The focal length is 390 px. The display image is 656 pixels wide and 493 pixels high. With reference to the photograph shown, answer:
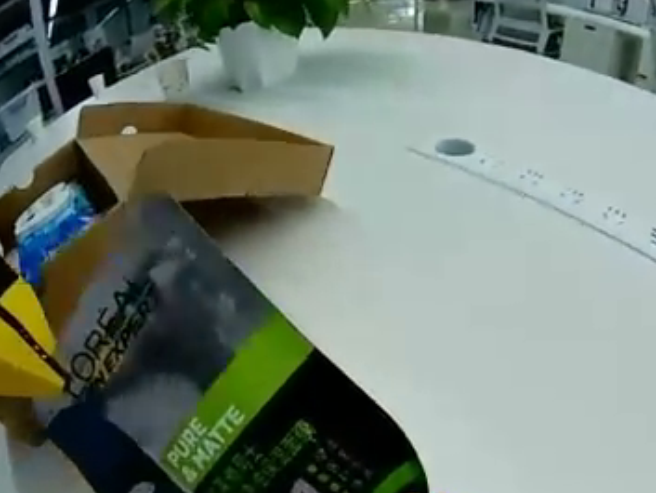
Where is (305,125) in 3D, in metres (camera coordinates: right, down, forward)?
(-0.033, -0.151, 0.476)

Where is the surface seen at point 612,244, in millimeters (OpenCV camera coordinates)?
(211, -9, 240)

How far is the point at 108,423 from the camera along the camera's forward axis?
0.374 ft

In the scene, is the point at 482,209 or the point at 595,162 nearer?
the point at 482,209

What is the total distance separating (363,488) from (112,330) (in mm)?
103

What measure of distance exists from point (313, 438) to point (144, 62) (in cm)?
598.3

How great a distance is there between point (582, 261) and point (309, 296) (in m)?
0.189

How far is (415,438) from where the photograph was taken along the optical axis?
0.164 meters

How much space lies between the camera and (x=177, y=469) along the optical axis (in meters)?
0.108

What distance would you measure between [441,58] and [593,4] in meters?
4.945

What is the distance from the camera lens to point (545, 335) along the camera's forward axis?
19.1cm

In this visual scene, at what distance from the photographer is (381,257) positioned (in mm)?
264

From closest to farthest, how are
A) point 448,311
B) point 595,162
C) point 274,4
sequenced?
point 448,311
point 595,162
point 274,4

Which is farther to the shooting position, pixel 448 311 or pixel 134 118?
pixel 134 118

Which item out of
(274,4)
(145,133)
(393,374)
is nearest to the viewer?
(393,374)

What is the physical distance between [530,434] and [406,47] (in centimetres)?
87.1

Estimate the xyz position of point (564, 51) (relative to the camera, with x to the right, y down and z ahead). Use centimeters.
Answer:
(160.2, -155.6, 228.4)

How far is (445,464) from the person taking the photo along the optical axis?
150 mm

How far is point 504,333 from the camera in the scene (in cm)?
19.9

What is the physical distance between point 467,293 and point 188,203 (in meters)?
0.280

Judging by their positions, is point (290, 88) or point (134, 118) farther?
point (290, 88)

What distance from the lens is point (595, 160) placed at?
339 millimetres

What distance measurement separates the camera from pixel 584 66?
87.41 inches
